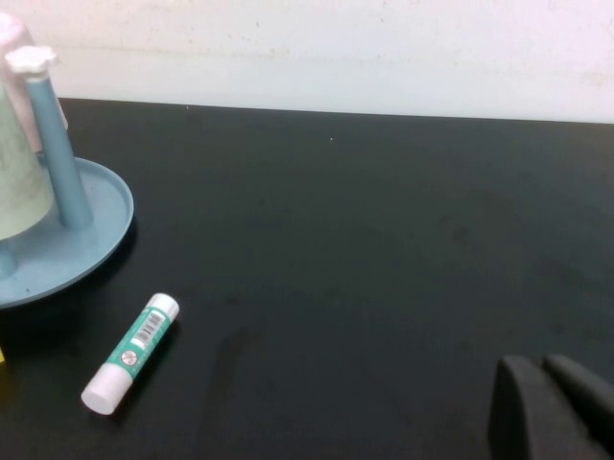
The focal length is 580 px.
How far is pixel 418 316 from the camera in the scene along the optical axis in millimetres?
347

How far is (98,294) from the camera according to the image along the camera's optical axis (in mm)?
347

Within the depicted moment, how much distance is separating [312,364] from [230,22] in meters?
0.30

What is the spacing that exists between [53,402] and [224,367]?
0.09 metres

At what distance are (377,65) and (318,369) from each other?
30.2cm

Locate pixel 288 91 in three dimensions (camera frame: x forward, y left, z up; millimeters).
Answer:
(524, 10, 132)

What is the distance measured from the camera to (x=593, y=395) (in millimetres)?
95

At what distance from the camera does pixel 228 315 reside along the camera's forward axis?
339 millimetres

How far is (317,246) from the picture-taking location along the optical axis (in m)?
0.39

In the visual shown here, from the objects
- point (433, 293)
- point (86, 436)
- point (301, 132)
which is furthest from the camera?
point (301, 132)

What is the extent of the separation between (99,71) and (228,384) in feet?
1.08

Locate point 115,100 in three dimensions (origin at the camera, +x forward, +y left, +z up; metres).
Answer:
(0.530, 0.167, 0.125)

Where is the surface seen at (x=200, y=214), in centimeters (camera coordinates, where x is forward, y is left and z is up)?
(41.0, 7.0, 1.6)

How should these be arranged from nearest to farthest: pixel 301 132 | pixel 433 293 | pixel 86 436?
pixel 86 436, pixel 433 293, pixel 301 132

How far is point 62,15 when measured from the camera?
473 mm

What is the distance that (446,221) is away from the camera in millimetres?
417

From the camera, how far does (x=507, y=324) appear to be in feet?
1.13

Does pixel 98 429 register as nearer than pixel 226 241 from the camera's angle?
Yes

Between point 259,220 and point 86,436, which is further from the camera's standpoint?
point 259,220

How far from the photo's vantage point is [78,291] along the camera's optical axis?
0.35 m

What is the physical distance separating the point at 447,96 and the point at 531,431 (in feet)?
1.59

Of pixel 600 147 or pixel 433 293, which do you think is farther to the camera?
pixel 600 147

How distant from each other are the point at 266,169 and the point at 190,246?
0.11m
